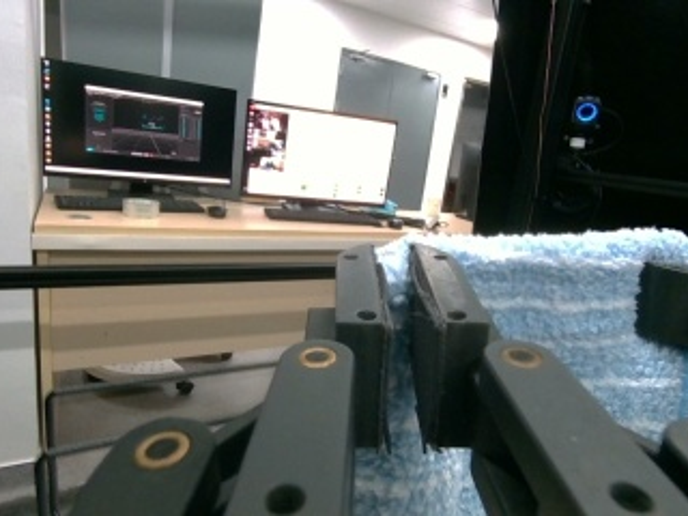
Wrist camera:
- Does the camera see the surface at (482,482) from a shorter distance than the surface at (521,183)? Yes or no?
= yes
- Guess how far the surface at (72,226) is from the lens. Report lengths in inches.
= 46.7
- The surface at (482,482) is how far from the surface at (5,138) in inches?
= 51.2
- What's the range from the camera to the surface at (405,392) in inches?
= 3.7
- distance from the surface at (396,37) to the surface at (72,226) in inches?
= 171.6
